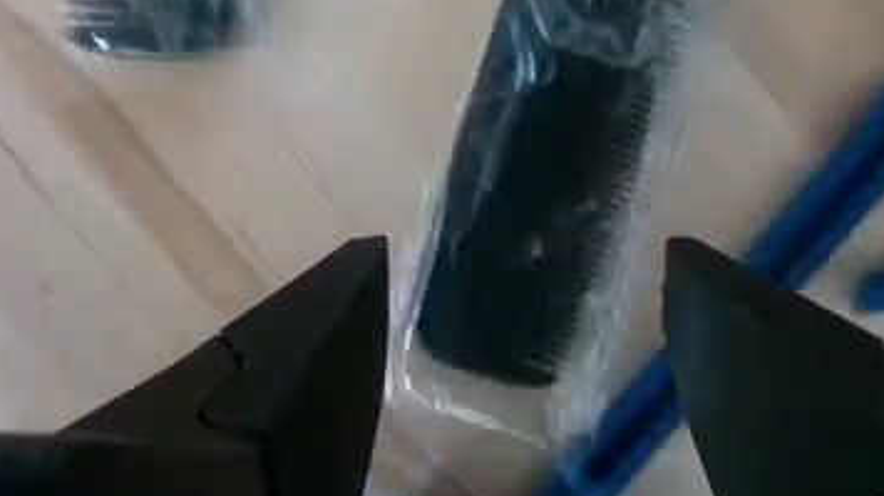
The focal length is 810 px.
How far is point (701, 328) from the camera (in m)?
0.093
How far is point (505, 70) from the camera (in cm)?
13.5
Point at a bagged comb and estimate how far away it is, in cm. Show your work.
Location: (532, 254)
Edges: (498, 15), (678, 77)
Size in the image = sqrt((678 - 498)^2 + (77 - 15)^2) = 190 px
Real size: about 3.2 cm
Depth = focal length * real size / size in the image = 810 * 3.2 / 190 = 13.6 cm
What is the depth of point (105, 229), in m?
0.139
